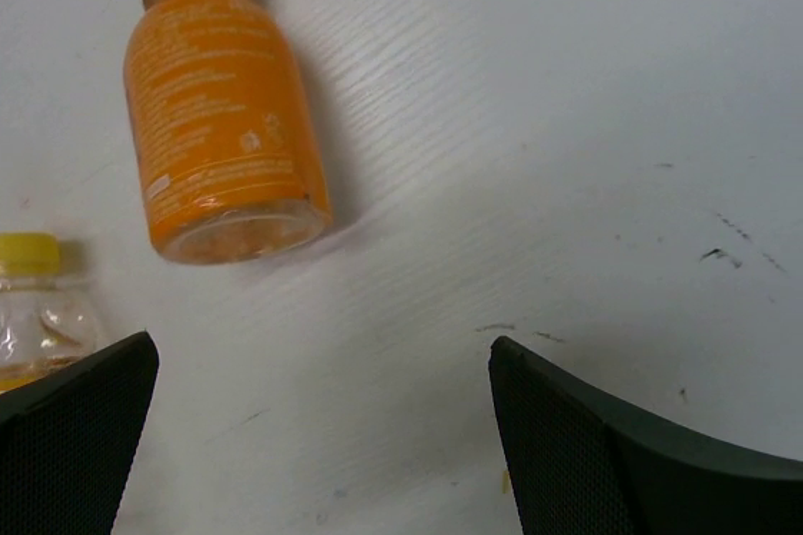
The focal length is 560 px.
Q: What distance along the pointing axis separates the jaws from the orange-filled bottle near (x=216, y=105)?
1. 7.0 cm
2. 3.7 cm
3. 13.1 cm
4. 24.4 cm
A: 1.
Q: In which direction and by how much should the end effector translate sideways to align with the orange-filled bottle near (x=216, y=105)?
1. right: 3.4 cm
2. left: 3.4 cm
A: 2.
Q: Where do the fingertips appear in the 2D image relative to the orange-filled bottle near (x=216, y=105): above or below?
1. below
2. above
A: 1.
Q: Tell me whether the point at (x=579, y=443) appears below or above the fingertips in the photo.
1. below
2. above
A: 1.
